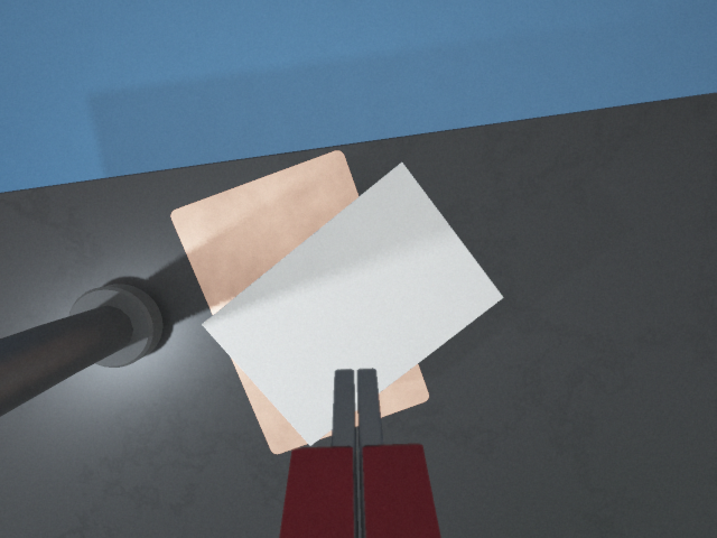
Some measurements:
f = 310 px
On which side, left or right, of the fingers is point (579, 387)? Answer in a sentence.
To line up with point (579, 387), the gripper must shift right.
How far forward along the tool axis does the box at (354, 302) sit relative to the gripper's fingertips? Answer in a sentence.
Projected onto the approach axis, the distance from the fingertips to the box at (354, 302) comes to 12.5 centimetres.
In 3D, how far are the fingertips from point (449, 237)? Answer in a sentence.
The Euclidean distance from the gripper fingertips to point (449, 237) is 17.1 centimetres.
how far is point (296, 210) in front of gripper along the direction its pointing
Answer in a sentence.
In the gripper's forward direction, the gap from the tips to point (296, 210) measures 24.6 centimetres.
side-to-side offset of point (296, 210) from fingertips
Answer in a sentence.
In the left-right direction, point (296, 210) is displaced from the claw by 6.0 centimetres left.
